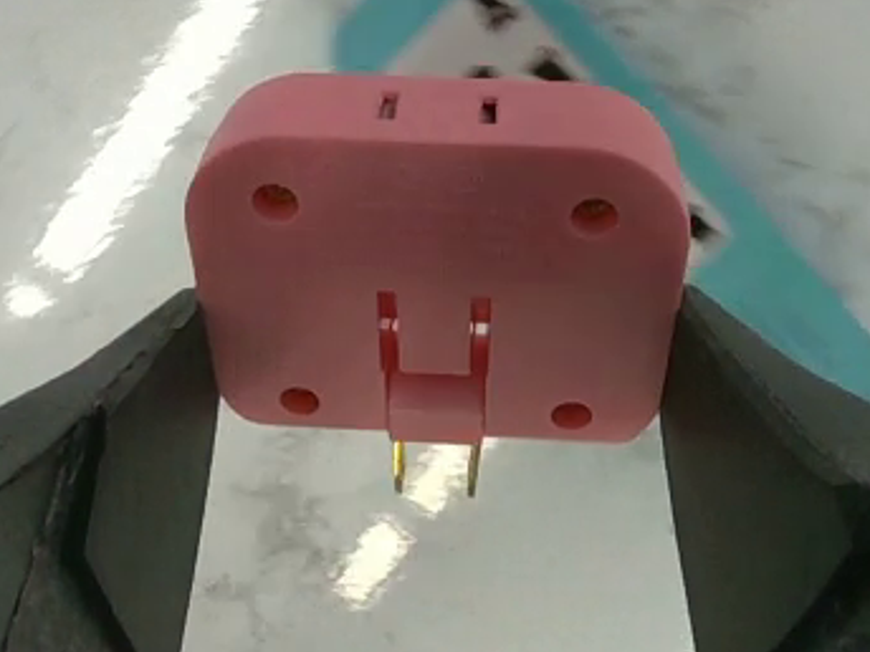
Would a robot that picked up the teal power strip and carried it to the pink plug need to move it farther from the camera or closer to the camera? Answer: closer
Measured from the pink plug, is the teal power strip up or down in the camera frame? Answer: up
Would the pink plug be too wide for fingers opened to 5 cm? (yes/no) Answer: yes
